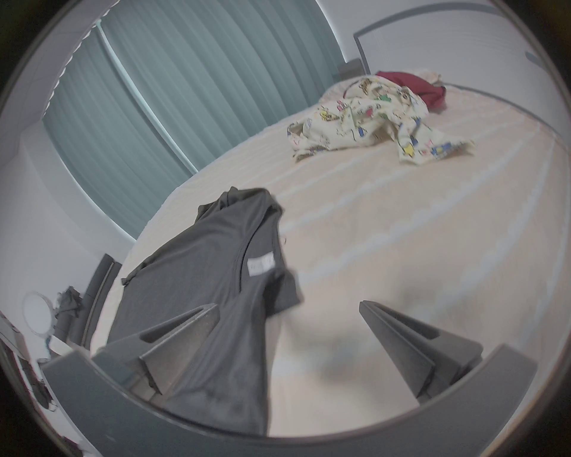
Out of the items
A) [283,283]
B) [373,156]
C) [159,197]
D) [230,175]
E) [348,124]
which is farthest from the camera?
[159,197]

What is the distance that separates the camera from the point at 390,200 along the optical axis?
15.8cm

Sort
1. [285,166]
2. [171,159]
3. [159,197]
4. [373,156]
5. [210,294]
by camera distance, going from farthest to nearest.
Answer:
[159,197]
[171,159]
[285,166]
[373,156]
[210,294]

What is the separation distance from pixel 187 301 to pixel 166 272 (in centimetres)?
13.8

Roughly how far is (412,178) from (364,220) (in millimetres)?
96

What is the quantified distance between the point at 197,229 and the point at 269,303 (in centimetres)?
22.6

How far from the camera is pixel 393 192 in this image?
0.530ft

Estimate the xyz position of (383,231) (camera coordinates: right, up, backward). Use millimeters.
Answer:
(99, -2, -139)

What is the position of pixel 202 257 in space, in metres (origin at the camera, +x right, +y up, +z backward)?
(-0.144, -0.050, -0.245)

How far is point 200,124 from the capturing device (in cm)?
112.4

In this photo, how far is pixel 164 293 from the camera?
23.6 centimetres

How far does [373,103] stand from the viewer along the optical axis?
0.736ft

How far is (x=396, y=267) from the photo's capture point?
0.372 ft

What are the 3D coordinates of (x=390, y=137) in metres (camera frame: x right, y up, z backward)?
(0.198, 0.172, -0.229)

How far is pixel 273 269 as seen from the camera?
158 mm

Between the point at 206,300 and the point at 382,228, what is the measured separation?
223 mm

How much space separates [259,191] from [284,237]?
111 mm

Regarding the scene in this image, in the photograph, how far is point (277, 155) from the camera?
436 millimetres

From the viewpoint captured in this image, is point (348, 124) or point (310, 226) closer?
point (310, 226)

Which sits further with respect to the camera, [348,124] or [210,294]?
[348,124]

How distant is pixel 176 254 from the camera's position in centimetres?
28.5

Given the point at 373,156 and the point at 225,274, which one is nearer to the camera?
the point at 225,274

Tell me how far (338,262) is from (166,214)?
89.4 centimetres
